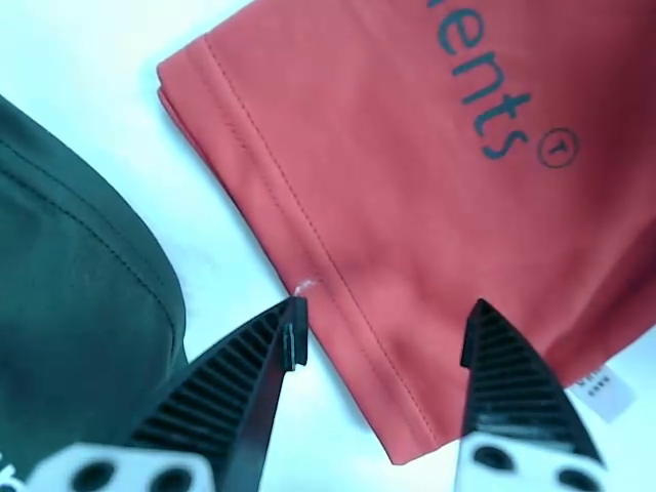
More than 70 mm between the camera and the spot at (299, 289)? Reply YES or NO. YES
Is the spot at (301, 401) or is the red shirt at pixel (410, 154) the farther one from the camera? That would be the spot at (301, 401).
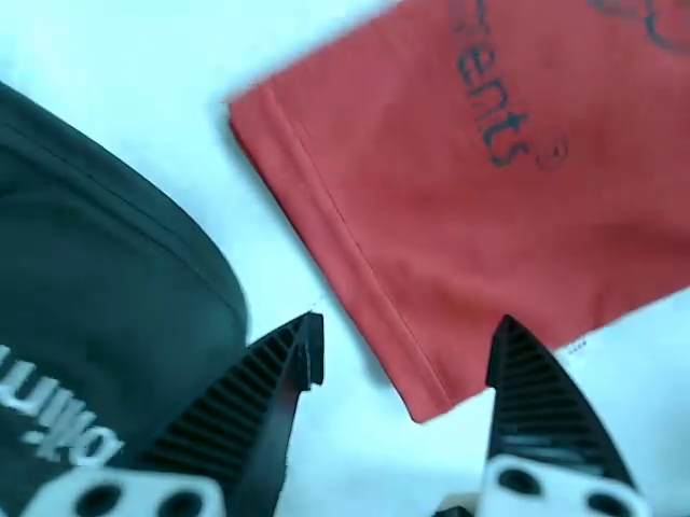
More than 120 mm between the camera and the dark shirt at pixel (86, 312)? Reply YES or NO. YES
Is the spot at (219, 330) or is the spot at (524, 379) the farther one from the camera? That would be the spot at (219, 330).
